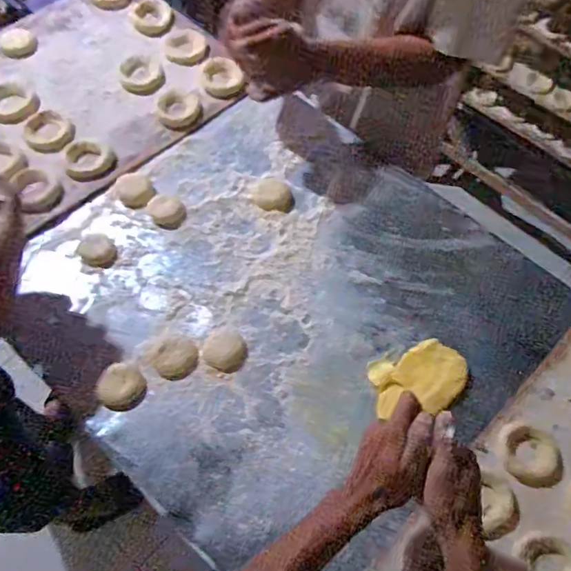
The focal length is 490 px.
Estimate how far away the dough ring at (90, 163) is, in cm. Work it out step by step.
Edge pixels: (64, 159), (117, 159)
True size ~ 8.5 cm
Size in the image = 117 - 64 = 53 px
Depth = focal length * true size / size in the image = 490 * 8.5 / 53 = 78.6 cm
